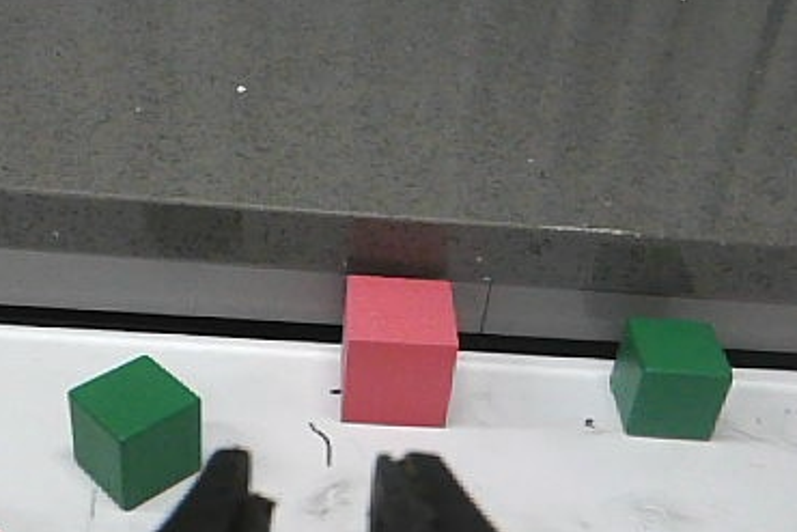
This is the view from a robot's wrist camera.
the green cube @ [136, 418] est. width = 72 mm
